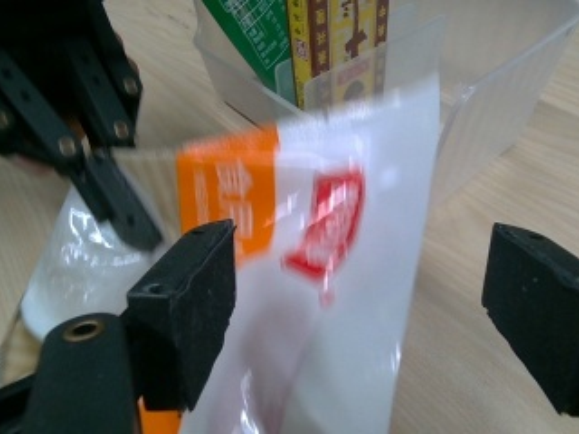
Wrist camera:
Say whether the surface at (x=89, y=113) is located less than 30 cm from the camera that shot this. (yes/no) yes
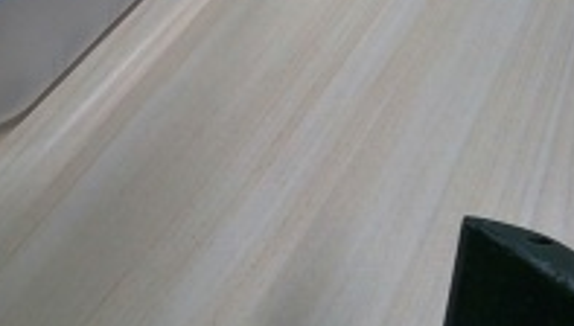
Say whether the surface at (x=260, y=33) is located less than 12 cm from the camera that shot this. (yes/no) no
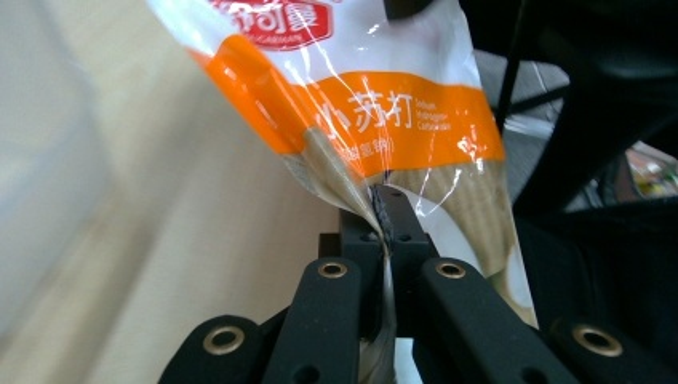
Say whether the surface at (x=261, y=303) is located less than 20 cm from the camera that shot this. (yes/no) yes
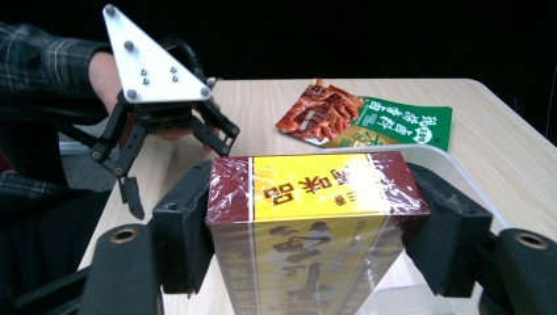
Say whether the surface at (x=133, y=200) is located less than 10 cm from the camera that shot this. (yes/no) no
